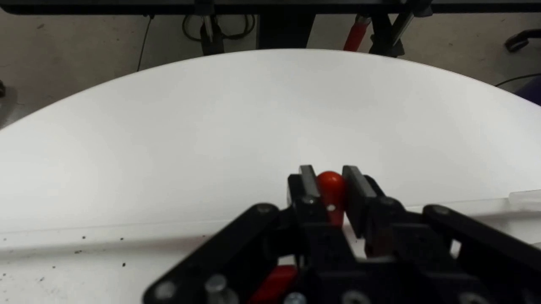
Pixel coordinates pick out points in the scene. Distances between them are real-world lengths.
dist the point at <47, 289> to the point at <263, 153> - 0.192 m
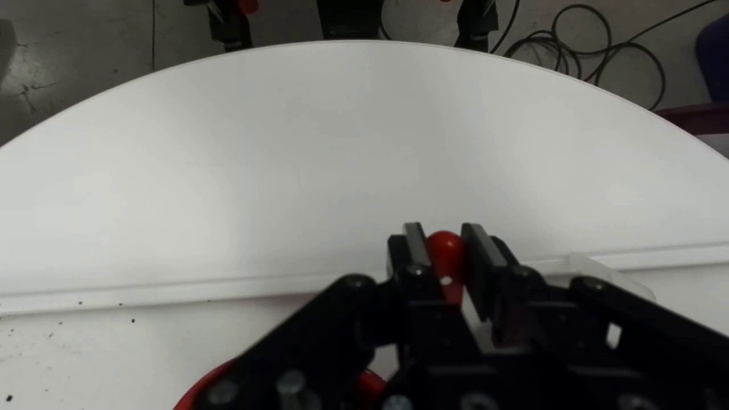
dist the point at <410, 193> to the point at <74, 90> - 1.107 m
